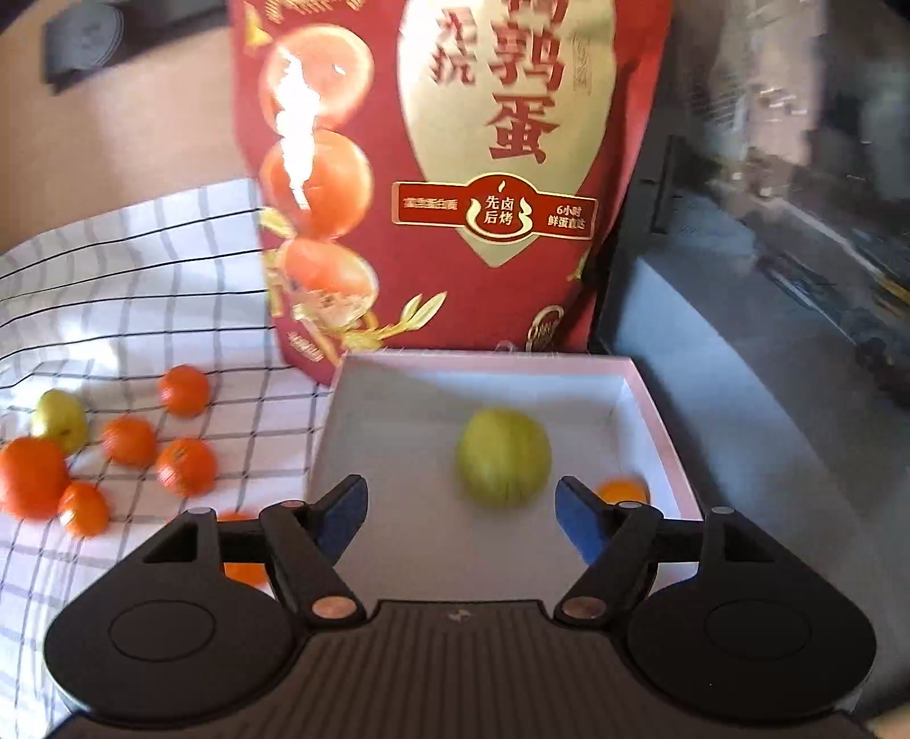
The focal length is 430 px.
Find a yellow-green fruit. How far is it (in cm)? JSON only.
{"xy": [504, 447], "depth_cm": 22.7}
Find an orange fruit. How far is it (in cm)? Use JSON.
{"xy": [181, 386], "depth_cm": 28.9}
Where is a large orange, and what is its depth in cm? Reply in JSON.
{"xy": [187, 465], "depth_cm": 23.5}
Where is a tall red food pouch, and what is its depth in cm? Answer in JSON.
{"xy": [441, 157], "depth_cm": 20.7}
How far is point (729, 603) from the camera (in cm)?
5.0
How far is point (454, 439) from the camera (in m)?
0.293
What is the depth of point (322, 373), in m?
0.328
